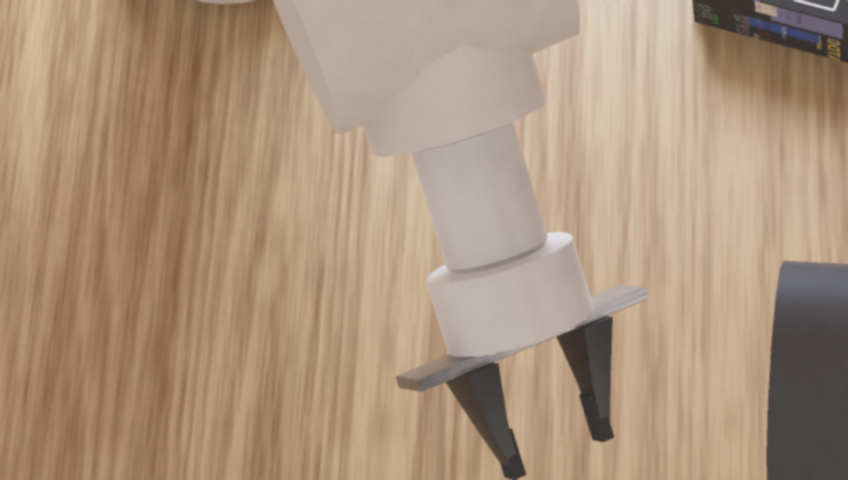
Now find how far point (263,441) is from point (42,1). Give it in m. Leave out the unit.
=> 0.33
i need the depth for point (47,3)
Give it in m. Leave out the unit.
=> 1.79
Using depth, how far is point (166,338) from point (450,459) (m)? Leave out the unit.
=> 0.18
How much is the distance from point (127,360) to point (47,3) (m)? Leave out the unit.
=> 0.25
